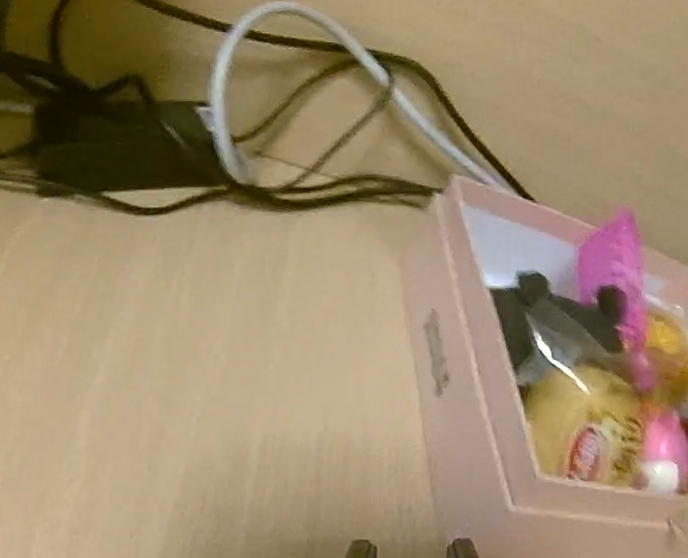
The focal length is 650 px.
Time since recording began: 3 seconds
### Is the pink box seen at (x=477, y=434) or the point at (x=55, y=210) the nearer one?
pink box seen at (x=477, y=434)

### Let me know the depth of the point at (x=225, y=364). Measure in millimeters.
281

### Does the gap between the lens and the point at (x=286, y=0) exceed 200 millimetres? Write 1 for yes and 0 for no.
1

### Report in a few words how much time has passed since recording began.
3 seconds

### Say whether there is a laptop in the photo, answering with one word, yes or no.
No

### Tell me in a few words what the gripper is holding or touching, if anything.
Nothing

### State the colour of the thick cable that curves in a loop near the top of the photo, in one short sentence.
The thick looped cable is white.

### How far do you reckon the pink box seen at (x=477, y=434) is from the point at (x=451, y=90), in millimeters?
228

